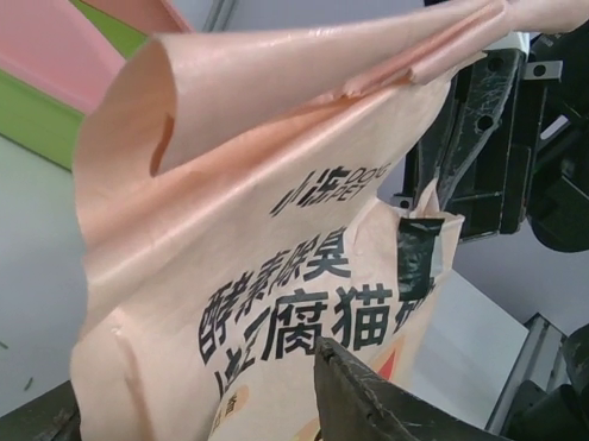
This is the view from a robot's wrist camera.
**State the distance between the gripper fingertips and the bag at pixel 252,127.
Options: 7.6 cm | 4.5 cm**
7.6 cm

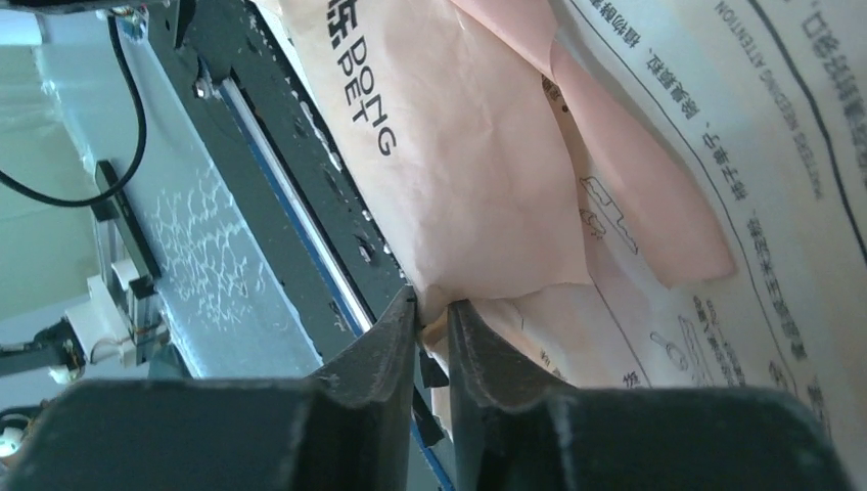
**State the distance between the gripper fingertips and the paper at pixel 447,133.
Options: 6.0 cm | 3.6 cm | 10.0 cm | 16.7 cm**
6.0 cm

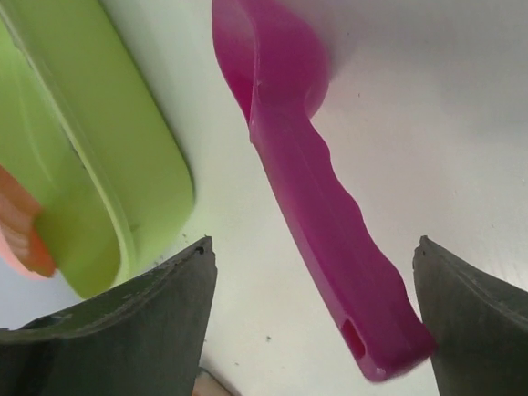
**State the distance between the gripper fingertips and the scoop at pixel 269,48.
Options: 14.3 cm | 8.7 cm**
8.7 cm

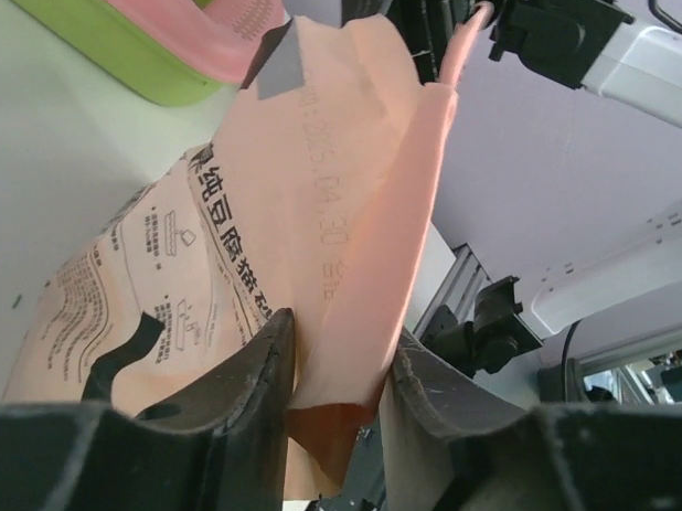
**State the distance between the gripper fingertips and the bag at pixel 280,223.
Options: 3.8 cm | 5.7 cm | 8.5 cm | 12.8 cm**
3.8 cm

